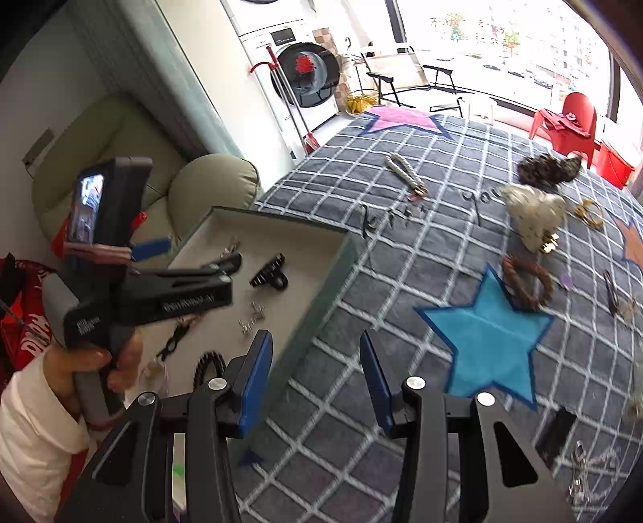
Please tell me the depth of the point at (x=375, y=91) as seen from the camera. ~150 cm
Camera distance of the point at (x=401, y=145)? ~32 cm
The point at (x=201, y=307) — depth? ~15 cm
the depth at the point at (x=297, y=359)? ~19 cm
